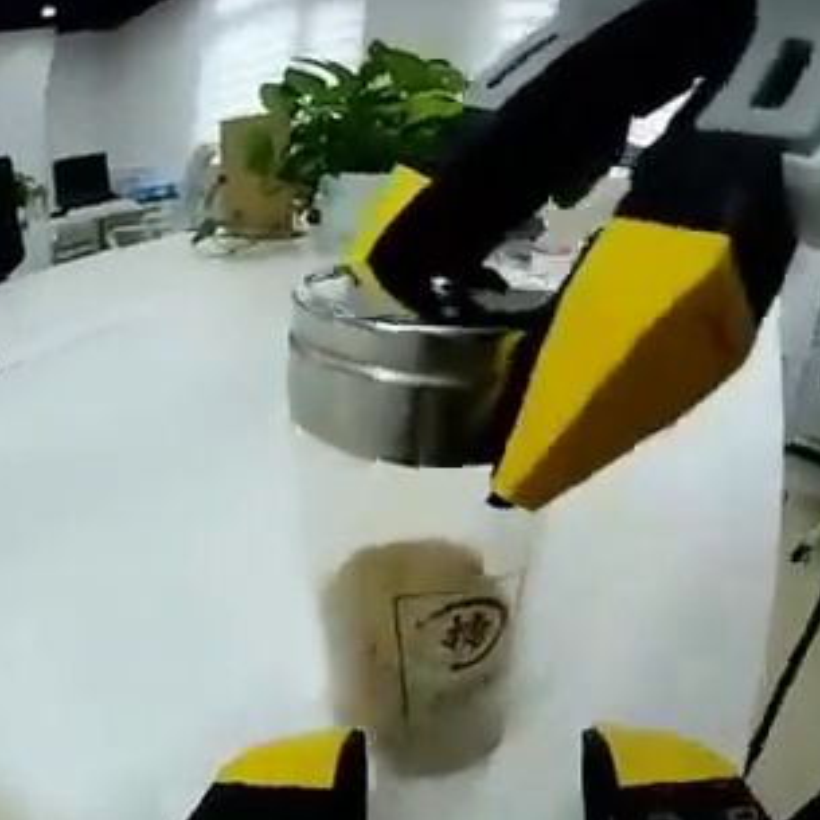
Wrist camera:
[request] If a banner gradually covered the image from the top down, which of the shiny metal lid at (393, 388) or the potted plant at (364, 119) would be hidden first?
[reply] the potted plant
[request] If you convert top-origin pixel y to y-up coordinates using y' = height - y, which has the smaller y', the shiny metal lid or the potted plant?
[reply] the shiny metal lid
[request] To bring the camera into contact with one of the shiny metal lid or the potted plant, which needs more travel?
[reply] the potted plant
